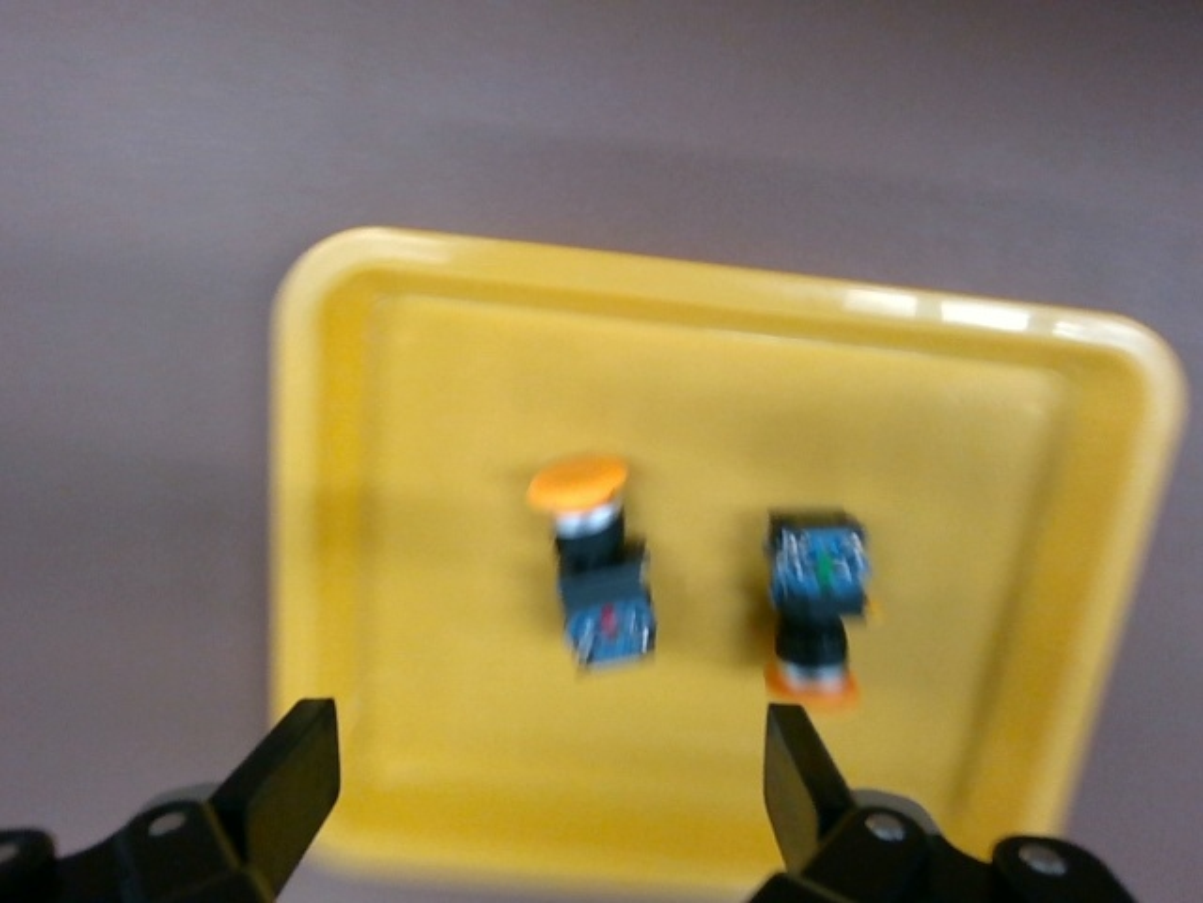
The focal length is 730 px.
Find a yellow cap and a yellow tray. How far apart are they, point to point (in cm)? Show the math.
Yellow cap: at (574, 484), depth ≈ 28.1 cm
Yellow tray: at (997, 437), depth ≈ 30.1 cm
Gap across the image ≈ 17.6 cm
Depth gap = 30.1 − 28.1 = 2.0 cm
Straight-line distance = √(gap across the image² + depth gap²) = √(17.6² + 2.0²) = 17.7 cm
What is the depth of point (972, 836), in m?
0.34
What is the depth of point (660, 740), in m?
0.33
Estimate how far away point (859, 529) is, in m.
0.29
